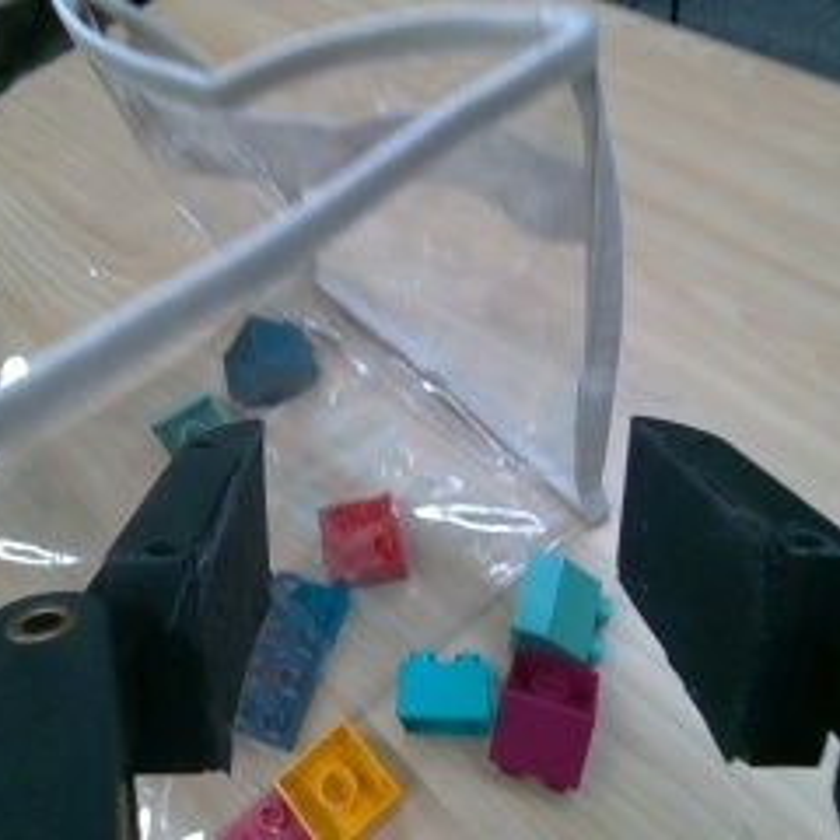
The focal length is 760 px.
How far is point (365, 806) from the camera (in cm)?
25.5
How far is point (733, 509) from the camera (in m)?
0.079
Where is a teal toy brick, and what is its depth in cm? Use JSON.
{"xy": [565, 607], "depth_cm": 27.2}
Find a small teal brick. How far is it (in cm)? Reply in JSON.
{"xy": [197, 411], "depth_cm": 34.9}
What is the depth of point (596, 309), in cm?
21.9
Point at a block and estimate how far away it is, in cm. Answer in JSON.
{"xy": [439, 687], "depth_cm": 25.9}
